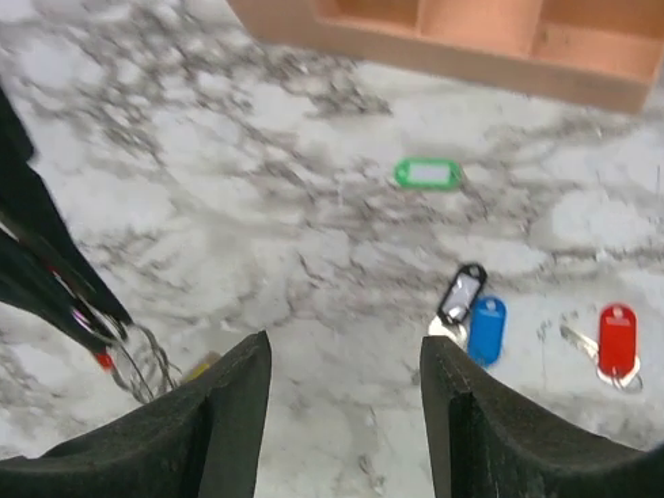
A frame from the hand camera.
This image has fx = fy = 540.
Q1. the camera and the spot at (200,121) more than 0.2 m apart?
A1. Yes.

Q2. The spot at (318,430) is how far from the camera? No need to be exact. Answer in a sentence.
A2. The spot at (318,430) sits 0.37 m from the camera.

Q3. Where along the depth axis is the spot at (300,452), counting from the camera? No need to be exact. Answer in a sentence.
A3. The camera sees the spot at (300,452) at a depth of 0.37 m.

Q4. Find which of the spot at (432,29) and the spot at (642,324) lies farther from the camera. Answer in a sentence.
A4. Between the spot at (432,29) and the spot at (642,324), the greater distance from the camera belongs to the spot at (432,29).

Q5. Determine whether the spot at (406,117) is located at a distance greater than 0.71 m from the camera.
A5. No.

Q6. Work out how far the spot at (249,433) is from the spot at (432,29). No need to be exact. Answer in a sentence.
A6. The direct distance between the spot at (249,433) and the spot at (432,29) works out to 0.37 m.

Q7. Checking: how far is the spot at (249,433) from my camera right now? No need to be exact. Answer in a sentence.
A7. The camera sees the spot at (249,433) at a depth of 0.12 m.

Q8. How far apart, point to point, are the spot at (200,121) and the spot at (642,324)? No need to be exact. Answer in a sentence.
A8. Taking depth into account, the spot at (200,121) and the spot at (642,324) are 0.38 m apart.

